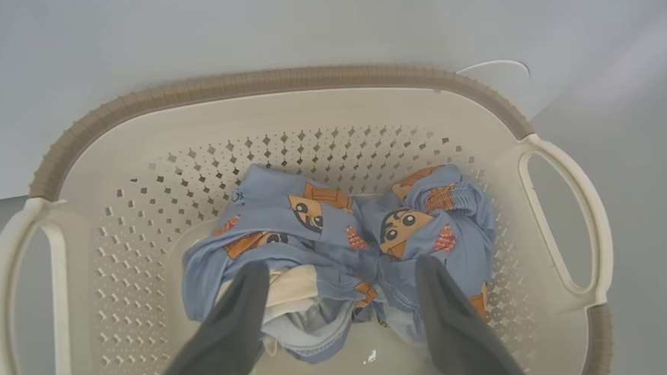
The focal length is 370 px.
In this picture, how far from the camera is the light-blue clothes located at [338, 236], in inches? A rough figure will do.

10 inches

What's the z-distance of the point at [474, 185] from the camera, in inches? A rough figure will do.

10 inches

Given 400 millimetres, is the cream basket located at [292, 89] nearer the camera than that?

Yes

